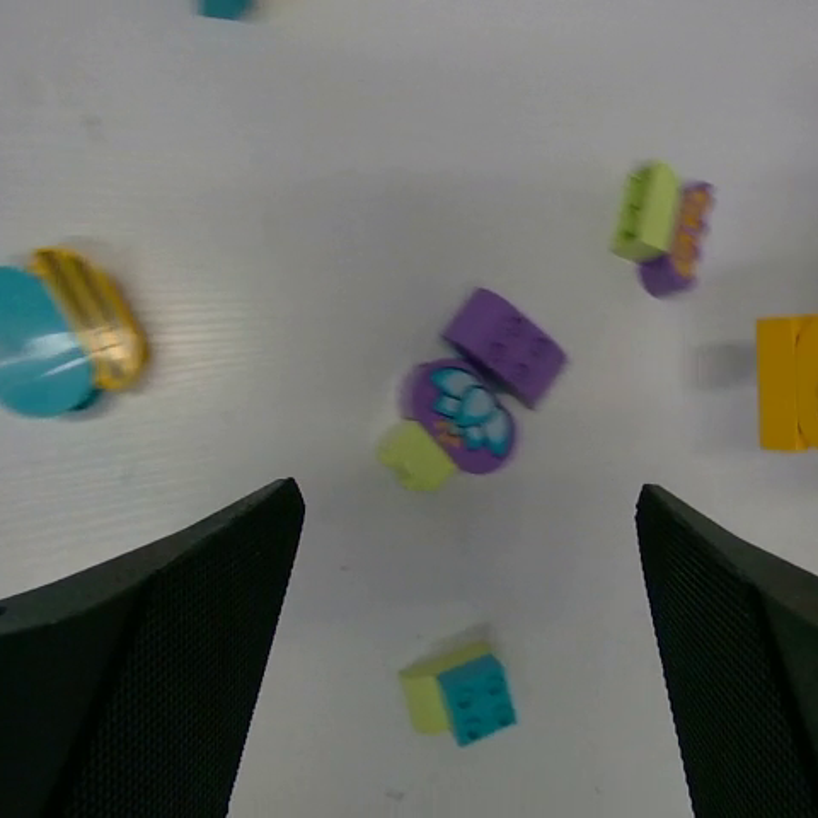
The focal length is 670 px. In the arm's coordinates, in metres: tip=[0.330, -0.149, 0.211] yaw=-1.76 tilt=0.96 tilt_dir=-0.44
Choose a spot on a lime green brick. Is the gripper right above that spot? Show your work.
Lime green brick: at (420, 464)
Going straight down, the gripper lands at: (350, 460)
Gap right in the picture ≈ 0.030 m
Gap up in the picture ≈ 0.000 m
Picture right, in the arm's axes = (cos(yaw), sin(yaw)) = (cos(-1.76), sin(-1.76)) = (-0.188, -0.982)
Picture up, in the arm's axes = (-sin(yaw), cos(yaw)) = (0.982, -0.188)
Move = gap right × picture right + gap up × picture up = 0.030 × (-0.188, -0.982) + 0.000 × (0.982, -0.188) = (-0.006, -0.029) m
Goal = tip + move = (0.330, -0.149) + (-0.006, -0.029) = (0.324, -0.178) m
Length of the move = √((-0.006)² + (-0.029)²) = 0.030 m
Lined up (within 0.02 m)? 0.030 ≥ 0.02, so no
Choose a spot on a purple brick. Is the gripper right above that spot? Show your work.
Purple brick: at (491, 333)
Going straight down, the gripper lands at: (350, 460)
Gap right in the picture ≈ 0.061 m
Gap up in the picture ≈ 0.064 m
Picture right, in the arm's axes = (cos(yaw), sin(yaw)) = (cos(-1.76), sin(-1.76)) = (-0.188, -0.982)
Picture up, in the arm's axes = (-sin(yaw), cos(yaw)) = (0.982, -0.188)
Move = gap right × picture right + gap up × picture up = 0.061 × (-0.188, -0.982) + 0.064 × (0.982, -0.188) = (0.051, -0.072) m
Goal = tip + move = (0.330, -0.149) + (0.051, -0.072) = (0.381, -0.221) m
Length of the move = √(0.051² + (-0.072)²) = 0.088 m
Lined up (within 0.02 m)? 0.088 ≥ 0.02, so no
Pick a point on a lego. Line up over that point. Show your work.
Lego: at (651, 188)
Going straight down, the gripper lands at: (350, 460)
Gap right in the picture ≈ 0.153 m
Gap up in the picture ≈ 0.148 m
Picture right, in the arm's axes = (cos(yaw), sin(yaw)) = (cos(-1.76), sin(-1.76)) = (-0.188, -0.982)
Picture up, in the arm's axes = (-sin(yaw), cos(yaw)) = (0.982, -0.188)
Move = gap right × picture right + gap up × picture up = 0.153 × (-0.188, -0.982) + 0.148 × (0.982, -0.188) = (0.117, -0.178) m
Goal = tip + move = (0.330, -0.149) + (0.117, -0.178) = (0.447, -0.327) m
Length of the move = √(0.117² + (-0.178)²) = 0.213 m
Lined up before the move (within 0.02 m)? 0.213 ≥ 0.02, so no
